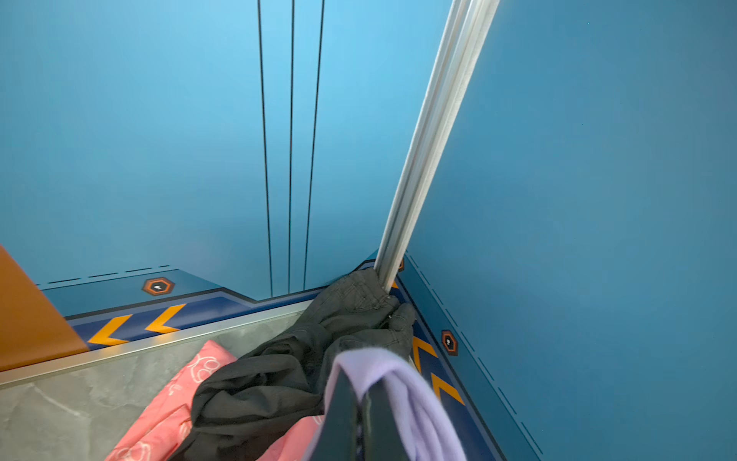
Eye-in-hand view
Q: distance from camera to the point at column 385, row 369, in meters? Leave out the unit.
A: 0.084
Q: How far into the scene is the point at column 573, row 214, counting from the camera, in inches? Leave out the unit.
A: 11.4
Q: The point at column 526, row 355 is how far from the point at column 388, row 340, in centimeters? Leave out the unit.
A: 22.2
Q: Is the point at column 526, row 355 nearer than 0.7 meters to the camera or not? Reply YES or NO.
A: YES
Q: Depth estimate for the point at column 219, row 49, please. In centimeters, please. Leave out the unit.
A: 29.5
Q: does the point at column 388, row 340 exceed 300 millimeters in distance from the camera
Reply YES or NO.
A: YES
